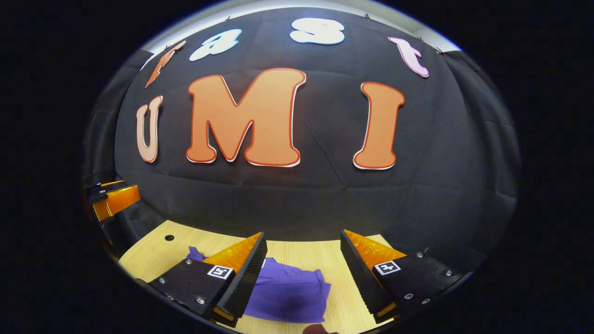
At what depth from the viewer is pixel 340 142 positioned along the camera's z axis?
15.05 inches

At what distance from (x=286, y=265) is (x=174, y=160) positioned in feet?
1.806

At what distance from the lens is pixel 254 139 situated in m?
0.366

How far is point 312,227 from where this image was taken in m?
0.512

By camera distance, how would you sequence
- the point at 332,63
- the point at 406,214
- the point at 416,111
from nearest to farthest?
the point at 332,63 < the point at 416,111 < the point at 406,214

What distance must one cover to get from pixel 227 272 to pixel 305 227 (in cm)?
48.1

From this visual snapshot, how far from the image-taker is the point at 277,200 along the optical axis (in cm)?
45.1

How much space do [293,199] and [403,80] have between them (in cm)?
58.7

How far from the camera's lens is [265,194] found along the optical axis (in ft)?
1.440

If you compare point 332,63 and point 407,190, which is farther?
point 407,190

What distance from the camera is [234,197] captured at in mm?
441

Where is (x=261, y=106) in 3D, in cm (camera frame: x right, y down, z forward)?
(-9.2, -18.4, 33.3)

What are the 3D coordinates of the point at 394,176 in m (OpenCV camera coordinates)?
(0.333, 0.022, 0.437)

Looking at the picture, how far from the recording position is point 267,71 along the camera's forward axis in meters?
0.299

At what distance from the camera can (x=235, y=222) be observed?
0.490 m

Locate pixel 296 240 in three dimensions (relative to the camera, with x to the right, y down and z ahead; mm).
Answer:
(-5, 321, 547)

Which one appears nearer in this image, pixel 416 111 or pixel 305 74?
pixel 305 74

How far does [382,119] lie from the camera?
356 millimetres

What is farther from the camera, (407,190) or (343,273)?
(407,190)

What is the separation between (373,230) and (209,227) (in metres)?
0.701

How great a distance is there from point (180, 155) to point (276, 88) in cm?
37.4

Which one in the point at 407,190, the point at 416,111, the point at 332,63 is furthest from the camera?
the point at 407,190

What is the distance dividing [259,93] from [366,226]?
654mm
